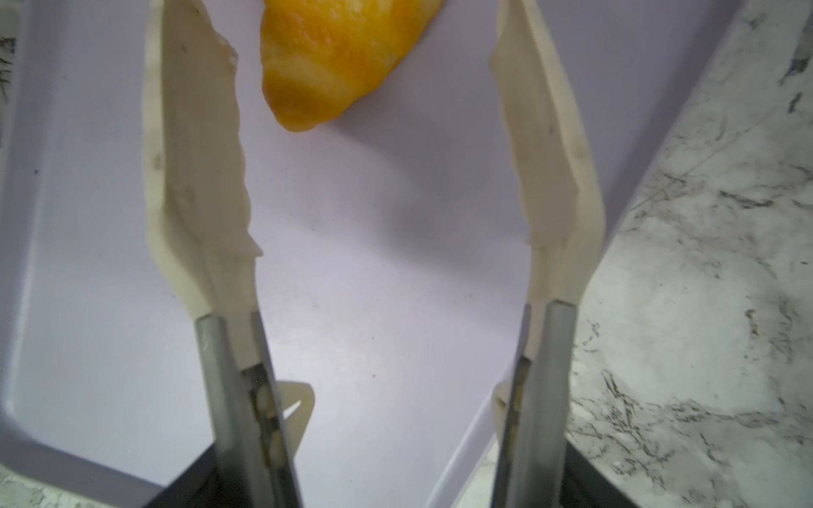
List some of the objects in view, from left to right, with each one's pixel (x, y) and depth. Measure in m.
- golden bread roll: [319, 57]; 0.102 m
- light purple tray: [392, 273]; 0.149 m

